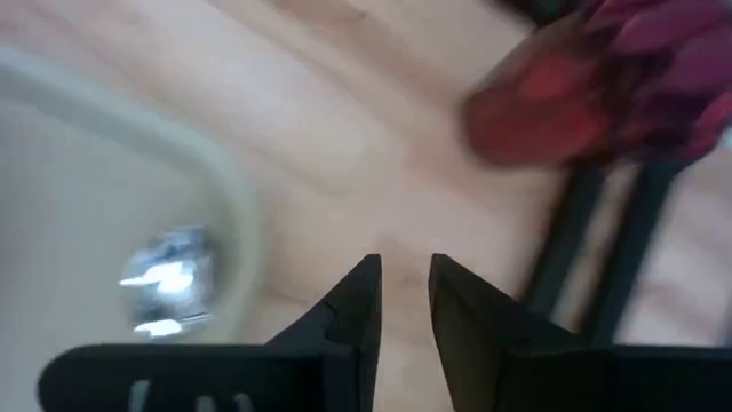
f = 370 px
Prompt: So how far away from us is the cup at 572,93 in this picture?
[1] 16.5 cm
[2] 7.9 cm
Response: [1] 16.5 cm

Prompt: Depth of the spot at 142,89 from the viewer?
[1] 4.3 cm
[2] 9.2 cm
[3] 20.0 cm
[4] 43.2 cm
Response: [3] 20.0 cm

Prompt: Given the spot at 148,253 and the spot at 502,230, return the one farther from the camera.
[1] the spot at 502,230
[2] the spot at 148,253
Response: [1] the spot at 502,230

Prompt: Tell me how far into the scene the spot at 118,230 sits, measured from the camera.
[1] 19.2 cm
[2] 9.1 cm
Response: [1] 19.2 cm

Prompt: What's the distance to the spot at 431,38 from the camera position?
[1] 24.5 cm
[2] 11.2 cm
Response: [1] 24.5 cm

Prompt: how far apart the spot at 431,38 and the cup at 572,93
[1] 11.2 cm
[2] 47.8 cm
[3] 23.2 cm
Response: [1] 11.2 cm

